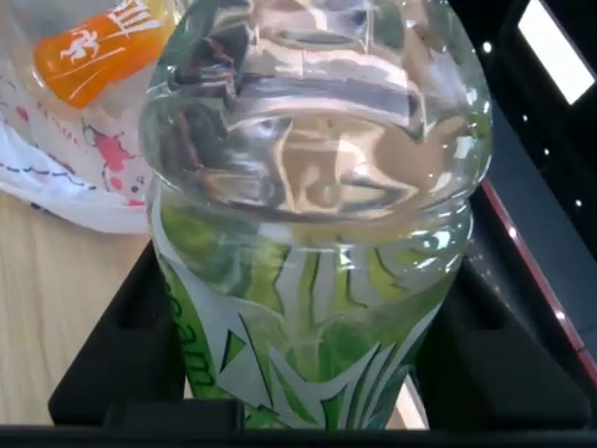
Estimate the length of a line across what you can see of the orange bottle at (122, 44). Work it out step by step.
Real size ≈ 13.2 cm
Opposite edges: (43, 83), (173, 20)
Size in the image = sqrt((173 - 43)^2 + (83 - 20)^2) = 144 px
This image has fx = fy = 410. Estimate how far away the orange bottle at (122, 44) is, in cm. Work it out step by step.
Distance = focal length * real size / size in the image = 410 * 13.2 / 144 = 37.6 cm
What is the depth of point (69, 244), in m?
0.33
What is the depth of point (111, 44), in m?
0.35
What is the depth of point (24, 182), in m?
0.28
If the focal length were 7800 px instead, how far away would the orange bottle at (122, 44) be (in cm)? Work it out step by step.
Distance = focal length * real size / size in the image = 7800 * 13.2 / 144 = 715.0 cm
